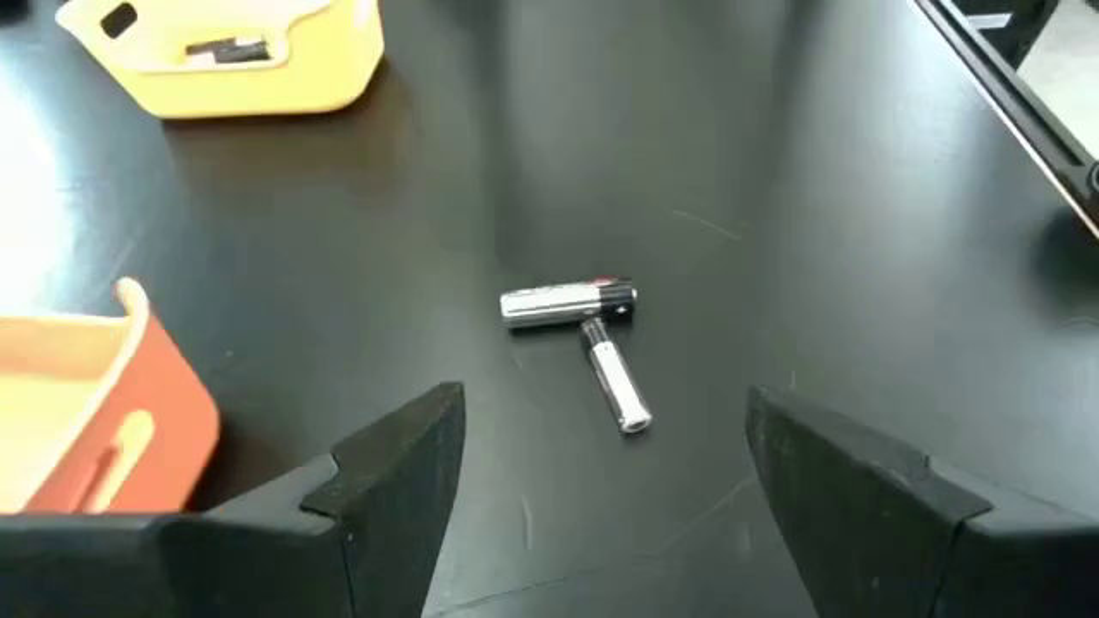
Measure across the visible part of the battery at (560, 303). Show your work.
True size ≈ 5.2 cm
Edges: (502, 309), (635, 296)
Size in the image = √((635 - 502)² + (309 - 296)²) = 134 px
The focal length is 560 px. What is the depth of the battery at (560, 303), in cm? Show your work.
Depth = focal length · true size / size in the image = 560 · 5.2 / 134 = 21.7 cm
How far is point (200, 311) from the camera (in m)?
0.241
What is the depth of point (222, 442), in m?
0.199
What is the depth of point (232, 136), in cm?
33.3
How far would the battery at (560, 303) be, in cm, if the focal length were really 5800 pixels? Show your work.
Depth = focal length · true size / size in the image = 5800 · 5.2 / 134 = 225.1 cm
